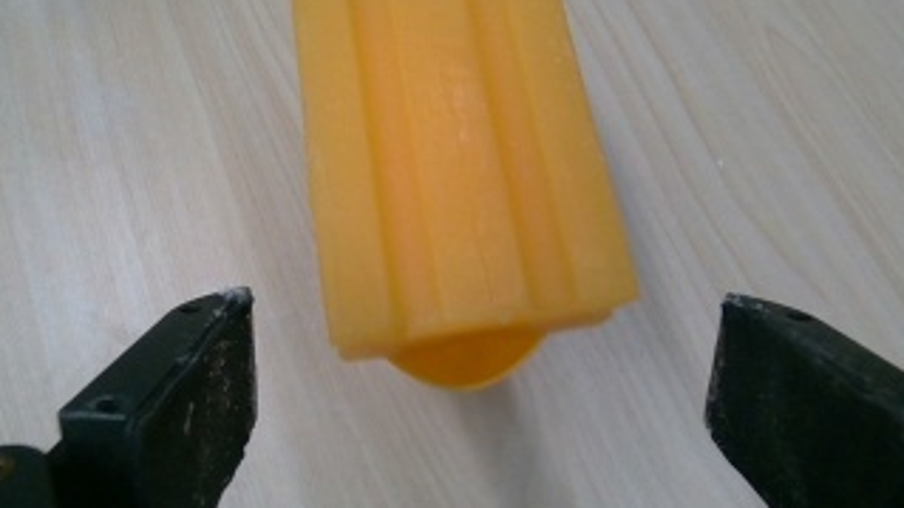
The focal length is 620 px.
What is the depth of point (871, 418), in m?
0.07
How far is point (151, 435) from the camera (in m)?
0.07
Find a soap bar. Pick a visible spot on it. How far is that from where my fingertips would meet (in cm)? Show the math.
Where the fingertips would meet: pixel (470, 313), depth ≈ 11.2 cm
Soap bar: pixel (474, 256), depth ≈ 14.1 cm
Forward = object depth − fingertip depth = 14.1 − 11.2 = 2.9 cm
Right of the fingertips ≈ 0.3 cm
Down from the fingertips ≈ -1.1 cm
Straight-line distance = √(forward² + right² + down²) = √(2.9² + 0.3² + (-1.1)²) = 3.1 cm
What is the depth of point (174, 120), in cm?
24.6
